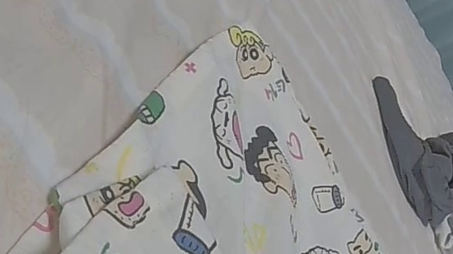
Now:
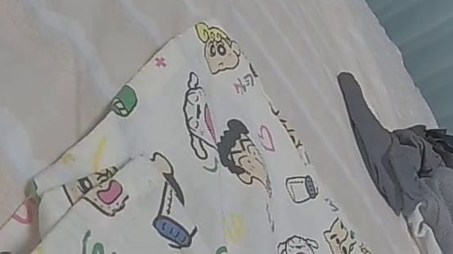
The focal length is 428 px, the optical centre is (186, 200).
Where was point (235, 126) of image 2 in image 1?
[263, 133]
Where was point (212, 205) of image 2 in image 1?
[235, 215]
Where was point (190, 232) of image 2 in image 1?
[209, 246]
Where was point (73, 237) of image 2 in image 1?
[92, 250]
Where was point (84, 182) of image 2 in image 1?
[106, 193]
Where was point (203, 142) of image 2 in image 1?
[229, 151]
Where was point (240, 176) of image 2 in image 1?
[265, 184]
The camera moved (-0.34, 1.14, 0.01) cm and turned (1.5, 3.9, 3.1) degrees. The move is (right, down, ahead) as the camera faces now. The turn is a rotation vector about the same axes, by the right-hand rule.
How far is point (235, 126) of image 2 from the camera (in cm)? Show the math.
Match in image 1: (263, 133)
Lens distortion: small
With the camera's turn undone = (263, 133) rotated by (-1.5, -3.9, -3.1) degrees = (230, 142)
Parallax in y = 142 - 126 = 16 px
Pixels from centre = 142 - 200 = -58 px
Depth = (focal length * move down - pixels from centre * move ahead) / parallax = (428 * 1.14 - (-58) * 0.01) / 16 = (487.92 - (-0.58)) / 16 = 488.5 / 16 = 30.5 cm
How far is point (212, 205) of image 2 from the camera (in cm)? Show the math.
Match in image 1: (235, 215)
Lens distortion: small
With the camera's turn undone = (235, 215) rotated by (-1.5, -3.9, -3.1) degrees = (207, 224)
Parallax in y = 224 - 205 = 19 px
Pixels from centre = 224 - 200 = 24 px
Depth = (focal length * move down - pixels from centre * move ahead) / parallax = (428 * 1.14 - 24 * 0.01) / 19 = (487.92 - 0.24) / 19 = 487.68 / 19 = 25.7 cm
